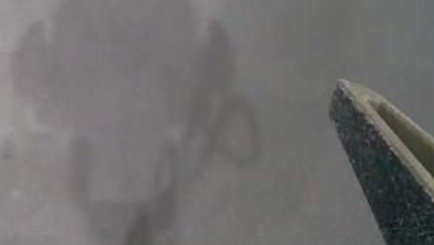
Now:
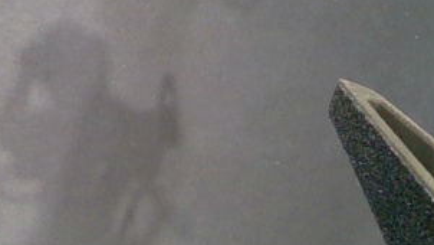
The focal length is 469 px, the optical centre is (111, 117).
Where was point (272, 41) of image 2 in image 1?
[419, 29]
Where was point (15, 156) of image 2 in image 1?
[98, 143]
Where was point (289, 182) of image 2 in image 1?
hidden
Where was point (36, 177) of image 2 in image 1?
[120, 168]
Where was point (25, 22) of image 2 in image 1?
out of view
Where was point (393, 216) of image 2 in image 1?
on the gripper
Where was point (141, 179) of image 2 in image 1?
[236, 176]
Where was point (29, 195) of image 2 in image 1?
[110, 185]
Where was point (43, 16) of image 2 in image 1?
out of view
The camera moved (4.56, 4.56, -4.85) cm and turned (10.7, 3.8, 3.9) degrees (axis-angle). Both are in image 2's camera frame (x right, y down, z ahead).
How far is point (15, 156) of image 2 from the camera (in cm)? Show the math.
Same point in image 1: (98, 143)
Lens distortion: small
With the camera's turn undone = (98, 143) rotated by (-10.7, -3.8, -3.9) degrees = (71, 235)
Parallax in y = 235 − 156 = 79 px
Pixels from centre = 235 − 117 = 118 px
Depth = (focal length × move down − pixels from centre × move ahead) ÷ parallax = (469 × 4.56 − 118 × (-4.85)) ÷ 79 = (2138.64 − (-572.3)) ÷ 79 = 2710.94 ÷ 79 = 34.3 cm
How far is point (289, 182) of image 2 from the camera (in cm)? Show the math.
Same point in image 1: hidden, so can't triangulate
Depth by eye ≈ 36.8 cm
